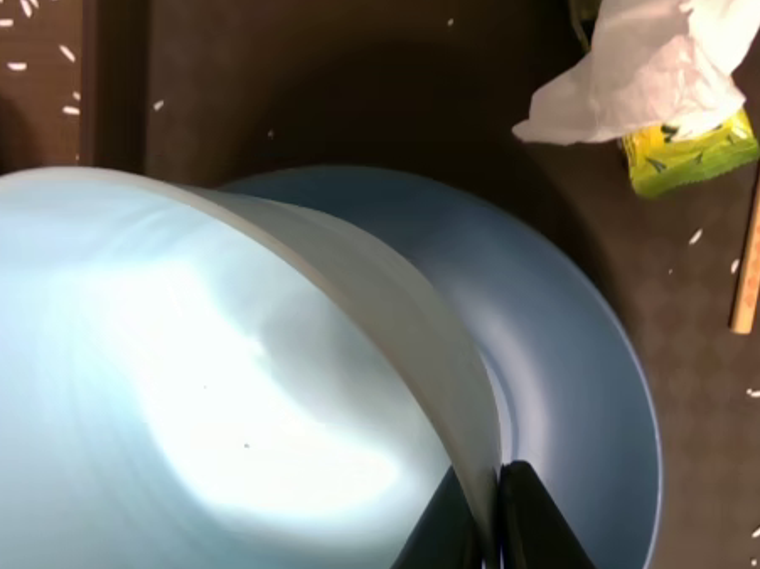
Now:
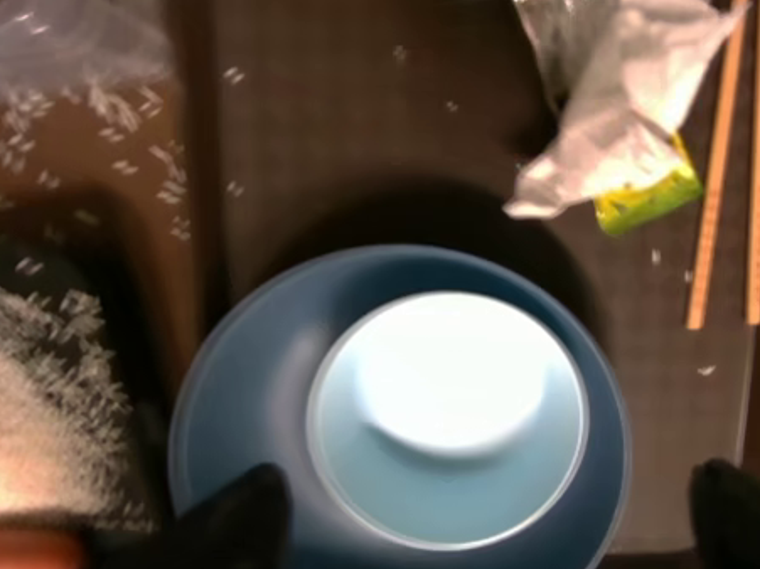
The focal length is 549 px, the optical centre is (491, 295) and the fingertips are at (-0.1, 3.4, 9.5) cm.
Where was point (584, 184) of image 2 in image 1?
[617, 121]
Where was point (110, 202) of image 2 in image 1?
out of view
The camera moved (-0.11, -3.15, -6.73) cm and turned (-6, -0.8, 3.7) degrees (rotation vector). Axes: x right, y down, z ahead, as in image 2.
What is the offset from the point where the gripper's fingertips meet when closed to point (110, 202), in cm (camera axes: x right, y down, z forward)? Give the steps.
Same point in image 1: out of view, so can't triangulate
Depth ≈ 26.2 cm
Right of the camera ≈ -18.4 cm
Down from the camera ≈ -4.5 cm
Offset = (right, down, depth) − fingertips = (-18.4, -4.5, 26.2) − (-0.1, 3.4, 9.5) = (-18.3, -7.9, 16.7) cm
If I closed now, would that point be between the fingertips? no
